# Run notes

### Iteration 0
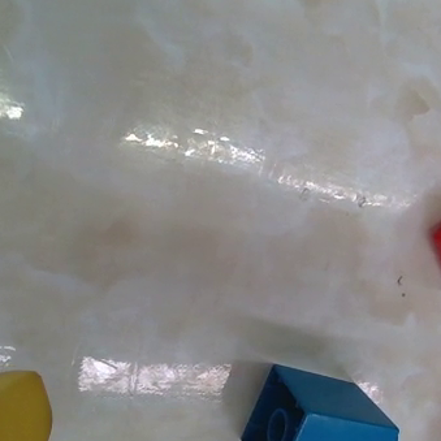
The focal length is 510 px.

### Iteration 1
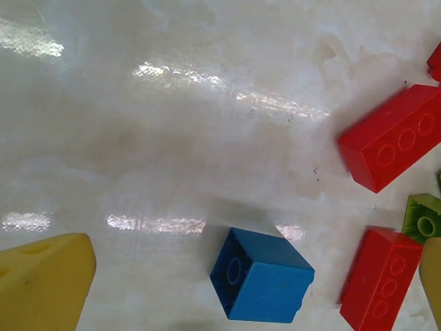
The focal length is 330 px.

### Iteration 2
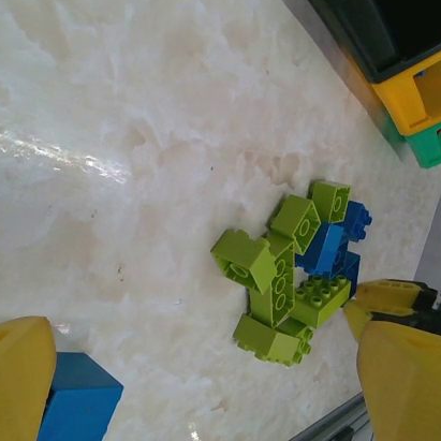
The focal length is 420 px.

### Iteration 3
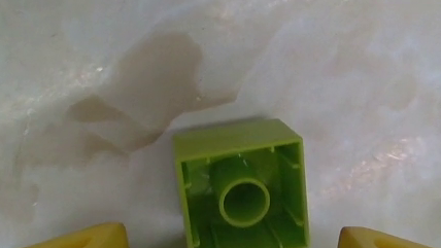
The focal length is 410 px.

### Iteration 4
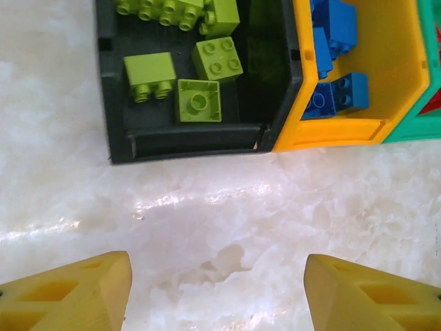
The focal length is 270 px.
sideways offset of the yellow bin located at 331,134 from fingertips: Right by 94mm
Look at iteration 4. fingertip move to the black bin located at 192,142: Left by 18mm, up by 6mm, forward by 105mm
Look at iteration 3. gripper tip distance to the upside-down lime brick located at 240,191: 19mm
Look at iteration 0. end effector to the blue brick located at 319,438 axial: 45mm
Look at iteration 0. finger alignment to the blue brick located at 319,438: Right by 5mm, down by 63mm
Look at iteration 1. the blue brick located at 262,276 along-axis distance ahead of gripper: 40mm
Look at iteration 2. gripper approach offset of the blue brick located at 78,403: 45mm
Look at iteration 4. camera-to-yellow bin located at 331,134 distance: 226mm
